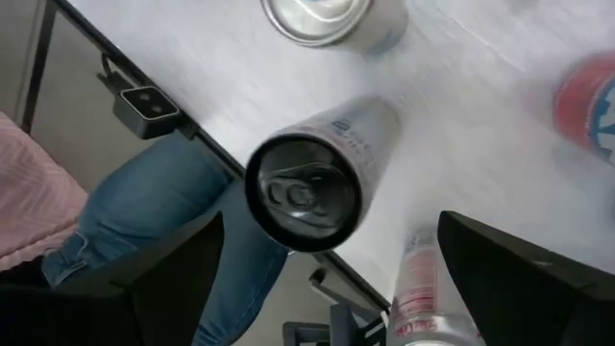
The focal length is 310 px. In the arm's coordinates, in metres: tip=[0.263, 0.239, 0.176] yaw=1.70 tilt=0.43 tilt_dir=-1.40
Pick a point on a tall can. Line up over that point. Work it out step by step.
Tall can: at (317, 166)
Where the gripper would land: (353, 202)
Offset right in the picture: about -0.015 m
Offset up in the picture: about 0.013 m
Picture right, in the arm's axes = (cos(yaw), sin(yaw)) = (cos(1.70), sin(1.70)) = (-0.129, 0.992)
Picture up, in the arm's axes = (-sin(yaw), cos(yaw)) = (-0.992, -0.129)
Move = offset right * picture right + offset up * picture up = -0.015 * (-0.129, 0.992) + 0.013 * (-0.992, -0.129) = (-0.011, -0.017) m
New position = tip + move = (0.263, 0.239) + (-0.011, -0.017) = (0.252, 0.222) m
Distance to move = sqrt((-0.011)^2 + (-0.017)^2) = 0.02025 m
Lined up to begin with (within 0.02 m)? 0.02025 >= 0.02, so no
